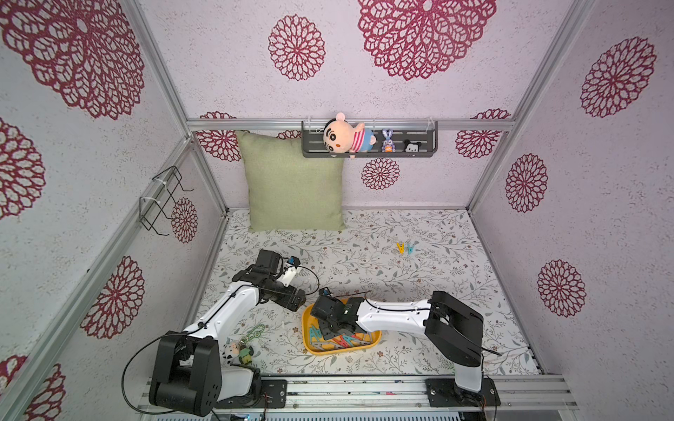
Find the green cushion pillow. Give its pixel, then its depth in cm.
(312, 186), 100.1 cm
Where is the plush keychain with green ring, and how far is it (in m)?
(239, 348), 0.824 m
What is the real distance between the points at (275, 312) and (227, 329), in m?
0.43
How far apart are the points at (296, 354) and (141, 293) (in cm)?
49.6
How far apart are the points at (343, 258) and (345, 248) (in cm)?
4.9
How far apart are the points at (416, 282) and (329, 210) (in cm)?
44.2
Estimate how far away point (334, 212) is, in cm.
108.0
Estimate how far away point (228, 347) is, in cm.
82.0
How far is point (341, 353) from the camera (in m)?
0.83
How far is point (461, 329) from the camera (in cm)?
50.0
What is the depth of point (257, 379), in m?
0.67
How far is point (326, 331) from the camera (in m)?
0.78
